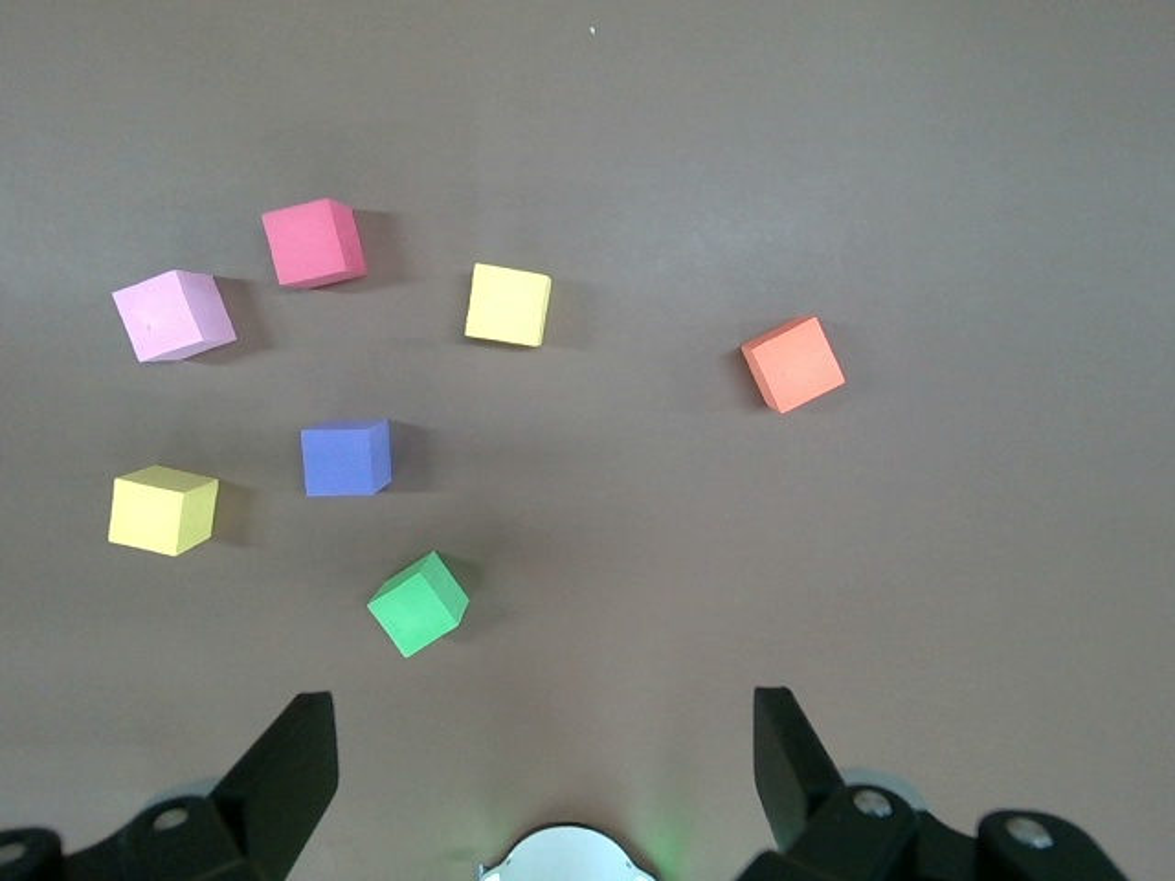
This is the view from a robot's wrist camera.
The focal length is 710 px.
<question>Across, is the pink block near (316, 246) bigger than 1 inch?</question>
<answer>yes</answer>
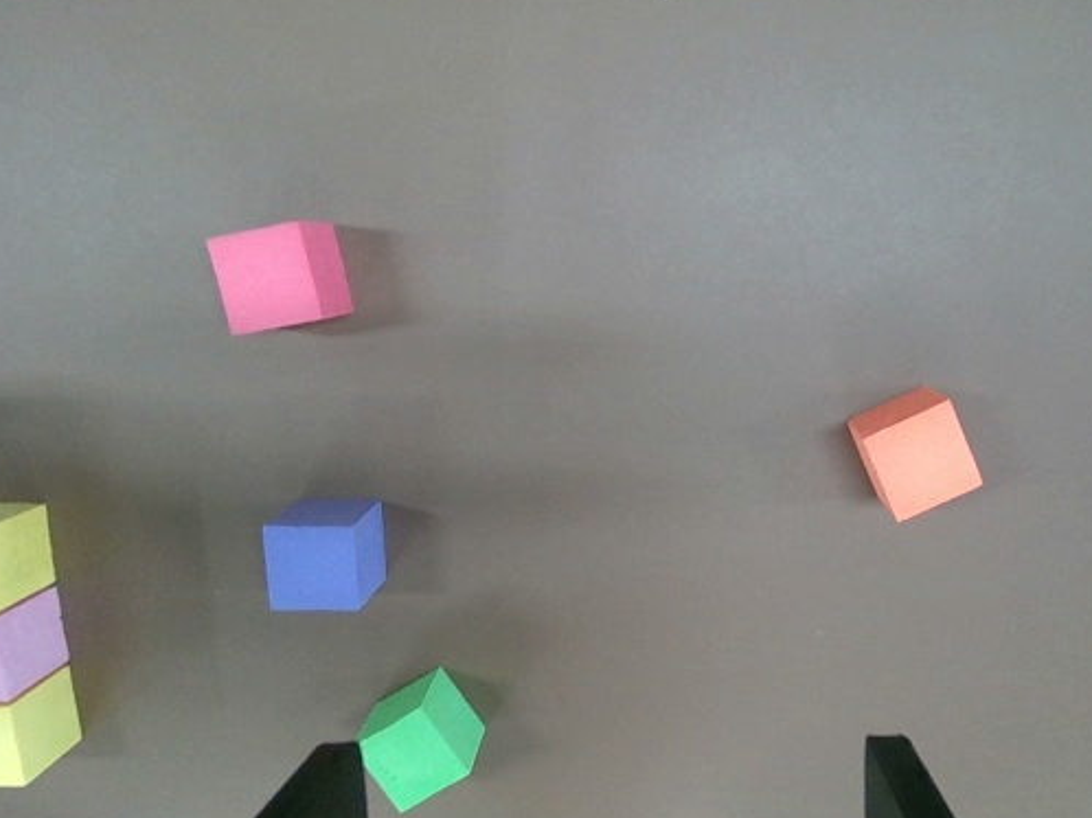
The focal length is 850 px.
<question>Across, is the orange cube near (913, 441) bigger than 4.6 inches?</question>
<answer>no</answer>
